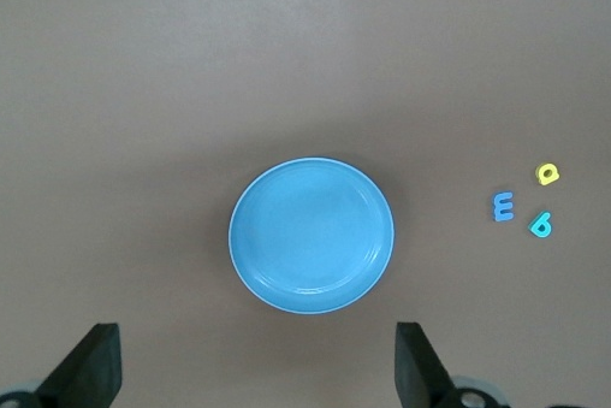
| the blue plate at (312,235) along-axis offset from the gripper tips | 41cm. |
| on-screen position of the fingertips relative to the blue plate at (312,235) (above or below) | Below. |
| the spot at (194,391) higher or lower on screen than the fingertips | Lower. |
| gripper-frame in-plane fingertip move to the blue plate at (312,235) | Right by 4cm; down by 7cm. |
